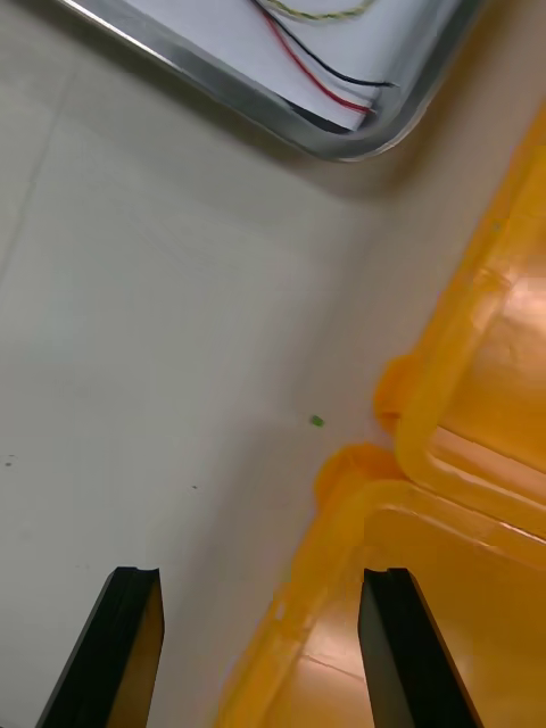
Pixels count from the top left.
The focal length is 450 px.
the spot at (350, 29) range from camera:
221 mm
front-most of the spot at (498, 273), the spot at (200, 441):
The spot at (498, 273)
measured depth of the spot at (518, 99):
229 mm
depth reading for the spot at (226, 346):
247 mm
